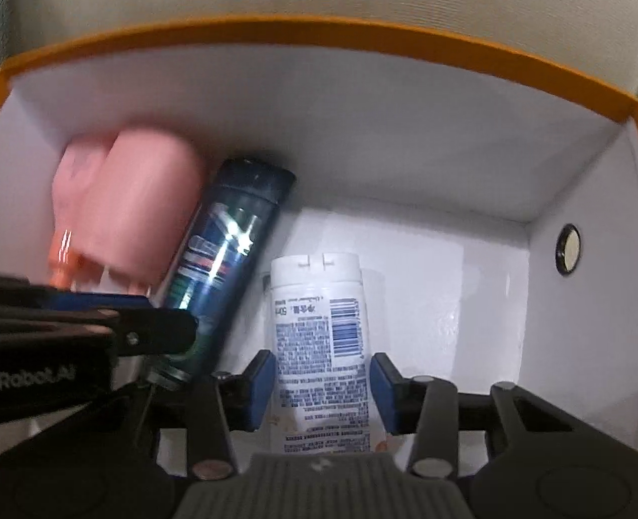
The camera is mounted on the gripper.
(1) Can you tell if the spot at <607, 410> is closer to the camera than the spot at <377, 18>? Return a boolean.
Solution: True
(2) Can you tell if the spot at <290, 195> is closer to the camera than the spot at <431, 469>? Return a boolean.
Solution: False
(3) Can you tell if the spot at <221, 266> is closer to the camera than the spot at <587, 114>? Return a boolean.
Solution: False
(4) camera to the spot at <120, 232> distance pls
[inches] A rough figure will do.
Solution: 6
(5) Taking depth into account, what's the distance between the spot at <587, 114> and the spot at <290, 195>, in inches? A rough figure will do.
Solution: 6
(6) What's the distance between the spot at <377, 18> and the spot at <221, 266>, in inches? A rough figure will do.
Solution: 6
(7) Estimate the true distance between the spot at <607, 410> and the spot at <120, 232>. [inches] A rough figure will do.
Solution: 8
